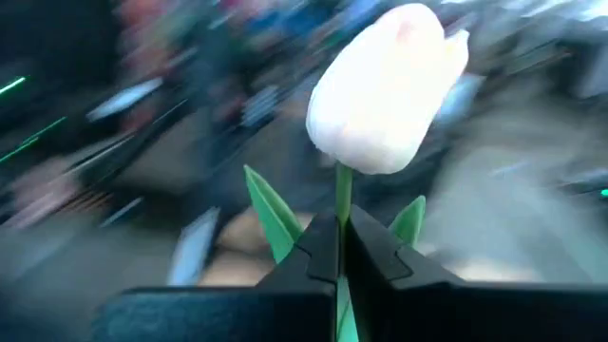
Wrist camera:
Estimate how far from the lens the cream tulip @ <386, 90> is. Give it in inches. Roughly is fine. Digits only.
Answer: 3
From the camera, how far is the point at <358, 240>? Give it in inches. Roughly is fine. Digits only.
Answer: 3
What is the distance between the camera and the point at <381, 122>? Give it in inches. Roughly is fine. Digits only.
Answer: 3
the depth at the point at <374, 167>? Give it in inches. Roughly is fine. Digits only.
Answer: 3
Of the two, the point at <86, 196> and the point at <359, 223>, which one is farther back?
Answer: point at <86, 196>
What's the z-distance of the point at <351, 144> from the camera? Give it in inches. Roughly is fine. Digits only.
Answer: 3
